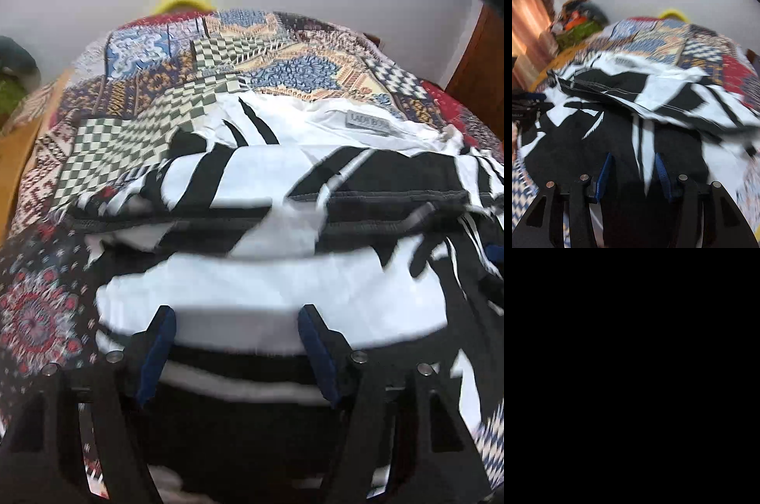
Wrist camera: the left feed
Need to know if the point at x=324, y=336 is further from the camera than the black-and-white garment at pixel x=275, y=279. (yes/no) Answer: no
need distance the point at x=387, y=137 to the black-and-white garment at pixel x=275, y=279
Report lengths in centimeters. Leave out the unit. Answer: 15.3
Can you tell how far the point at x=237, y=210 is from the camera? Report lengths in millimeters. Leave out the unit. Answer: 122
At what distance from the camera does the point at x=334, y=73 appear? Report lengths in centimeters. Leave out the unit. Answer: 21.8
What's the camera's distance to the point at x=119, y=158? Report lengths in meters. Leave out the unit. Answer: 0.238
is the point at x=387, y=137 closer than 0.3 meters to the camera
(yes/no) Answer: yes
